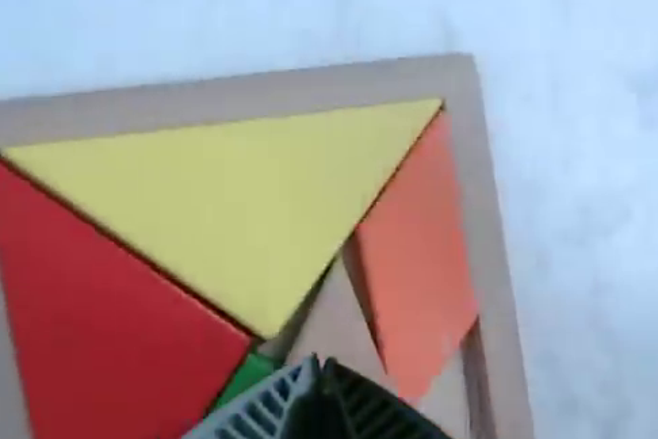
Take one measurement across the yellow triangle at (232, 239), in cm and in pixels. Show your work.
True size ≈ 4.5 cm
Edges: (219, 122), (242, 324)
Size in the image = √((242 − 219)² + (324 − 122)²) = 203 px
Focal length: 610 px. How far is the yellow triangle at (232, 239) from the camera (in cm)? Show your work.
Distance = focal length × true size ÷ size in the image = 610 × 4.5 ÷ 203 = 13.5 cm
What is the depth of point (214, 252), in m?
0.135
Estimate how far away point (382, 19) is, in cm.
15.1
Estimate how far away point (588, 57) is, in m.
0.160
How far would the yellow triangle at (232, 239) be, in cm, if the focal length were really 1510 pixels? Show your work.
Distance = focal length × true size ÷ size in the image = 1510 × 4.5 ÷ 203 = 33.5 cm
